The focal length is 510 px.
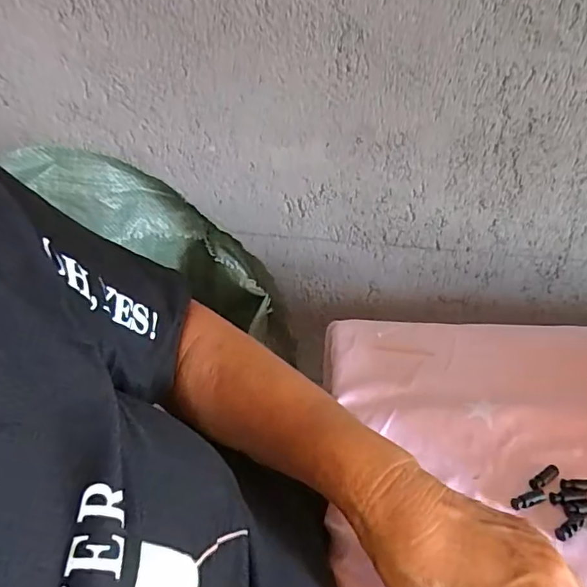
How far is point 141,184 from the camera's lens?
1.955ft

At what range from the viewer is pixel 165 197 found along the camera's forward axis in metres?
0.614

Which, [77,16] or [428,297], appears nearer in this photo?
[77,16]

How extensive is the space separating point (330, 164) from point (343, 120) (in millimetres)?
60

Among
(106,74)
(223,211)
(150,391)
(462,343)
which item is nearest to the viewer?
(150,391)

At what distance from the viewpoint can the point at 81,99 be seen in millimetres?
681

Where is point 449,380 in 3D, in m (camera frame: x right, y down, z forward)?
(0.140, 0.079, 0.443)

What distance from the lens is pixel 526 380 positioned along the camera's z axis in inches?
17.17

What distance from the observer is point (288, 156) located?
2.288 feet

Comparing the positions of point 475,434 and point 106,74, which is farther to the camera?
point 106,74

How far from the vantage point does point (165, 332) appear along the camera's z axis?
13.46 inches

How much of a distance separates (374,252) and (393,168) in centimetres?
13.2

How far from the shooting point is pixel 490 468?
366mm

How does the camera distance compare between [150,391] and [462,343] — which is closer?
[150,391]

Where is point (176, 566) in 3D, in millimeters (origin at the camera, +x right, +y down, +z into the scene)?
(-48, 113, 209)

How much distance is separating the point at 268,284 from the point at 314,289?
0.196 metres

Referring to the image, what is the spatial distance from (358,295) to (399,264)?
8.4 cm

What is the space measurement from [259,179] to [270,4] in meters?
0.212

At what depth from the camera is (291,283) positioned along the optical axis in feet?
2.662

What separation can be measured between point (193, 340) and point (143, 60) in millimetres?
444

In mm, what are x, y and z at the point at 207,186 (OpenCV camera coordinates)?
(-118, -150, 734)

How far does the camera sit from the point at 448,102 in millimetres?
638

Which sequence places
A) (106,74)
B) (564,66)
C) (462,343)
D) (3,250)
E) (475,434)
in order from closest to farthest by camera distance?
(3,250) < (475,434) < (462,343) < (564,66) < (106,74)
